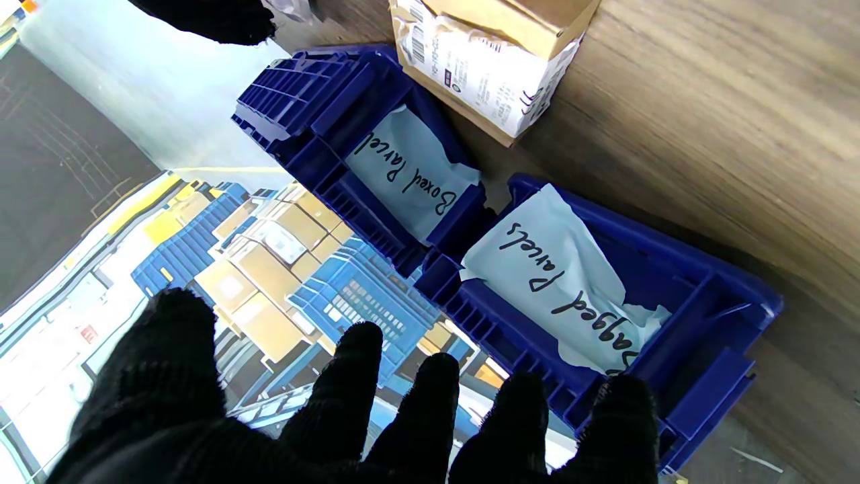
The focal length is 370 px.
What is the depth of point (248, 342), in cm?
53.2
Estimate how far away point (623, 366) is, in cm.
22.2
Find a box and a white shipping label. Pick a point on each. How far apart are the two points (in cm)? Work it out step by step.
Box: pixel (261, 320), depth ≈ 54.6 cm
White shipping label: pixel (398, 162), depth ≈ 35.7 cm
Difference in the image plane ≈ 28.5 cm
Depth difference = 54.6 - 35.7 = 18.9 cm
Total distance = sqrt(difference in the image plane^2 + depth difference^2) = sqrt(28.5^2 + 18.9^2) = 34.2 cm
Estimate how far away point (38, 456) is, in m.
0.51
